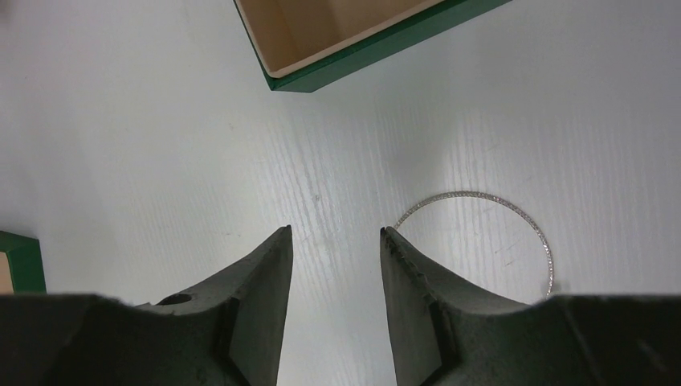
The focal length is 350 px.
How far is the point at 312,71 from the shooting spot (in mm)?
156

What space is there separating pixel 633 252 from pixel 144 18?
13.24 inches

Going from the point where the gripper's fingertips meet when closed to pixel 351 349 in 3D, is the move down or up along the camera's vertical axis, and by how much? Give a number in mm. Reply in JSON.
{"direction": "down", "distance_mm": 99}

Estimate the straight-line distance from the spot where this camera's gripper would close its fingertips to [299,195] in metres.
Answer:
0.09

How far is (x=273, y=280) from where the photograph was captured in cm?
9.9

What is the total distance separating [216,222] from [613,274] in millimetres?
260

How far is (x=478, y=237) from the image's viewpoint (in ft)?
0.71

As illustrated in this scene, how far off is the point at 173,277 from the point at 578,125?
0.988ft

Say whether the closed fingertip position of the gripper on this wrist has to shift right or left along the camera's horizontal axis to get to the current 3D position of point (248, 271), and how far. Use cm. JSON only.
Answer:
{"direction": "left", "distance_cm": 2.3}

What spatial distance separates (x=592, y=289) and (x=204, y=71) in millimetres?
279

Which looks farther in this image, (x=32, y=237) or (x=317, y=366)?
(x=32, y=237)

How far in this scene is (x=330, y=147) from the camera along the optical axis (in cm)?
22.3

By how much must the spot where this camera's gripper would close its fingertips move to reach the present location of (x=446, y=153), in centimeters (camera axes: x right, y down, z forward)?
(6.6, -4.1, 5.8)

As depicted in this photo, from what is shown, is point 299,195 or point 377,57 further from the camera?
point 299,195

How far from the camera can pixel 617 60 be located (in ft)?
0.58

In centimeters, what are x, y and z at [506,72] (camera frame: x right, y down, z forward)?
(9.2, -6.7, 18.9)

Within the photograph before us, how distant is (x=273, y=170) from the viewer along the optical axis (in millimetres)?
236

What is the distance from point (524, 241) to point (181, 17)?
259mm

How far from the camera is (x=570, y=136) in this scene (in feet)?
0.62

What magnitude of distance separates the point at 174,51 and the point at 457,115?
0.615 ft

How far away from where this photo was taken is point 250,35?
0.15 metres

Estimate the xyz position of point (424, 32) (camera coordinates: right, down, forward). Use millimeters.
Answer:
(42, -78, 168)

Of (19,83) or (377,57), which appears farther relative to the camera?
(19,83)

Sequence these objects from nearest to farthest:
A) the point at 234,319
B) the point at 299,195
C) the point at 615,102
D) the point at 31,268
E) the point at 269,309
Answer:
the point at 234,319 → the point at 269,309 → the point at 615,102 → the point at 299,195 → the point at 31,268

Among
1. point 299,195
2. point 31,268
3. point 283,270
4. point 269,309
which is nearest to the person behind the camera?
point 269,309

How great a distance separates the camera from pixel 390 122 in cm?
21.0

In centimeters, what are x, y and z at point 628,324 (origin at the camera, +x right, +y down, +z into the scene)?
(2.7, 1.2, 3.2)
